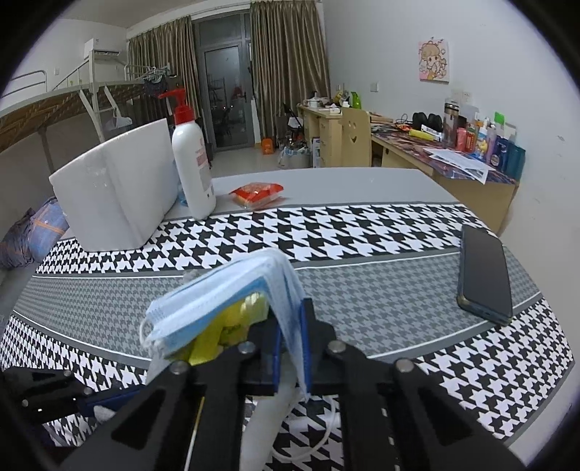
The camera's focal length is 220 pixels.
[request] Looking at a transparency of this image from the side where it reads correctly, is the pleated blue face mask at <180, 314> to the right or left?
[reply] left
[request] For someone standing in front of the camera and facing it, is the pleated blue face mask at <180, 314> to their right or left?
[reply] right
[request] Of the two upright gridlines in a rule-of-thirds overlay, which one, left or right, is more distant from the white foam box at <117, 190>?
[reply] right
